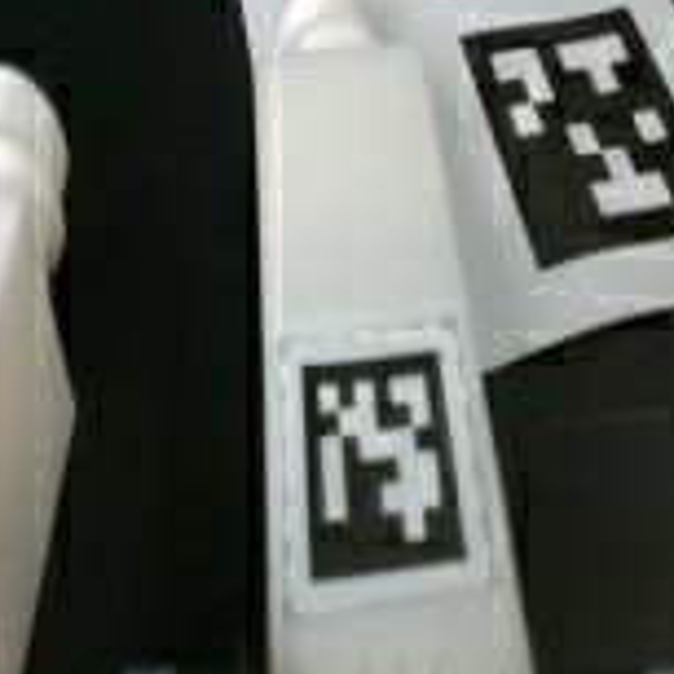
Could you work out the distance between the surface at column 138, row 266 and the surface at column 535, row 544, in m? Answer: Straight line: 0.086 m.
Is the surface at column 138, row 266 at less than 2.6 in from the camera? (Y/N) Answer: N.
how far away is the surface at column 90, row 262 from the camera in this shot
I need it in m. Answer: Estimated at 0.148 m.
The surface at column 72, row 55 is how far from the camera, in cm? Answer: Roughly 17.6 cm from the viewpoint.
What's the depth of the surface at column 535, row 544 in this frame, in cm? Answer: Looks like 12.2 cm.
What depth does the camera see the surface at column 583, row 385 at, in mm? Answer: It's roughly 136 mm from the lens.
